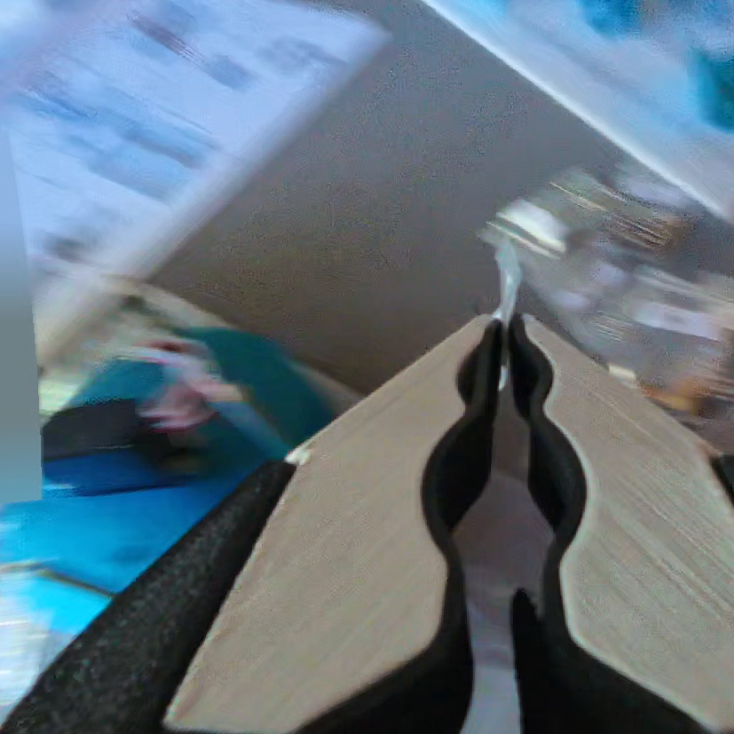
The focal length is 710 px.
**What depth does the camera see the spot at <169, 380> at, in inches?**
10.7 in.

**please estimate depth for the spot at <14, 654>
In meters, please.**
0.311 m.

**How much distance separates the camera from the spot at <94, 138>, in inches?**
19.7 in.

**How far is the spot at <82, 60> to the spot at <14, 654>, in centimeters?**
40.9 cm.

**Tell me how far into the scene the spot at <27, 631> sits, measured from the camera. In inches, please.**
12.4 in.

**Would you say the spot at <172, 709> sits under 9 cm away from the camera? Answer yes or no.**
Yes.

